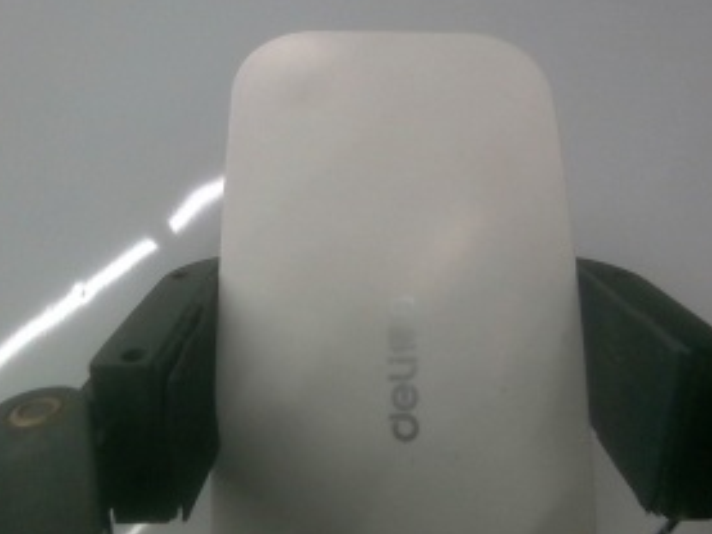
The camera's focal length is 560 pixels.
- Does the white eraser located at <402, 301> appear closer to the camera than point <690, 530> in this picture? (Y/N)
- Y
- I'm trying to figure out if point <381, 157> or point <710, 419> is closer to the camera. Which? Reply in plain English.
- It's point <710, 419>.
- For this photo, is point <170, 165> or point <427, 124> closer to the camera? Reply in plain English.
- Going with point <427, 124>.
- depth of point <332, 93>
Reply in plain English.
- That's 10.1 centimeters.
- Camera distance of point <389, 270>? Reply in plain English.
- Close to 9.2 centimeters.
- What is the distance between the white eraser located at <402, 301> and point <690, 530>, measured point to point? Reply in plain English.
- They're about 17.5 centimeters apart.
